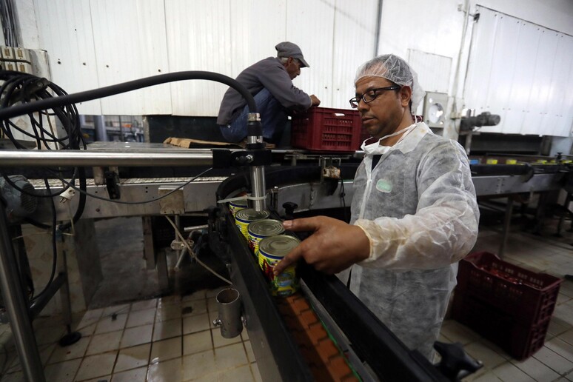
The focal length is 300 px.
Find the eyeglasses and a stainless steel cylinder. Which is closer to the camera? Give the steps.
Eyeglasses: pixel (371, 95), depth ~ 92.2 cm
Stainless steel cylinder: pixel (229, 313), depth ~ 73.8 cm
Compare the depths: 73.8 < 92.2
Closer: stainless steel cylinder
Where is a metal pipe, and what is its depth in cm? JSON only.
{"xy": [257, 187], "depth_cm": 83.8}
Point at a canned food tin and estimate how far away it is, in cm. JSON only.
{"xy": [273, 257], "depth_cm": 61.8}
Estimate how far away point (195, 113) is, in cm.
206.6
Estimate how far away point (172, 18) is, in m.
1.870
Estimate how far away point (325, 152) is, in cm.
154.9
